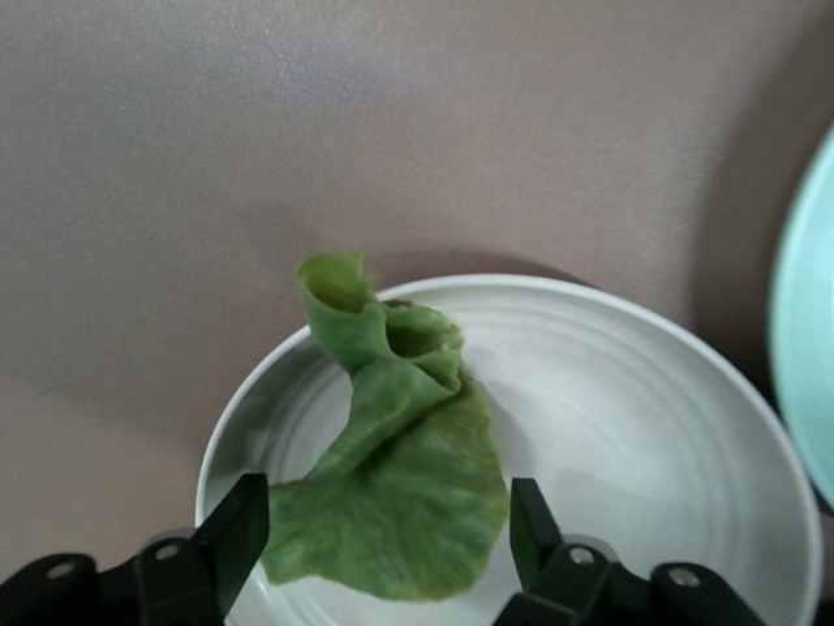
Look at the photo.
Q: If something struck the beige plate near column 626, row 417 on its left as seen in the photo, would the beige plate near column 626, row 417 move toward the edge or the middle of the frame?
A: the edge
Q: For the part of the beige plate near column 626, row 417 to be kept by the crop, which half of the frame should be trimmed off, right or left?
A: left
